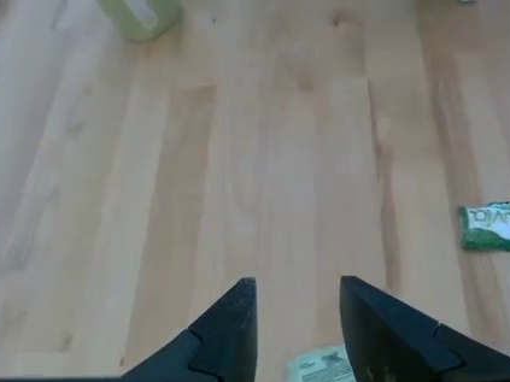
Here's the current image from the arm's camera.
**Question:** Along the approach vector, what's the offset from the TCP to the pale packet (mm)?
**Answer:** Around 100 millimeters forward.

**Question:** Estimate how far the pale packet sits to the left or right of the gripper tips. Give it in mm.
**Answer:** Around 27 millimeters to the right.

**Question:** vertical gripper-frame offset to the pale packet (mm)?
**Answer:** 118 millimeters down relative to the gripper axis.

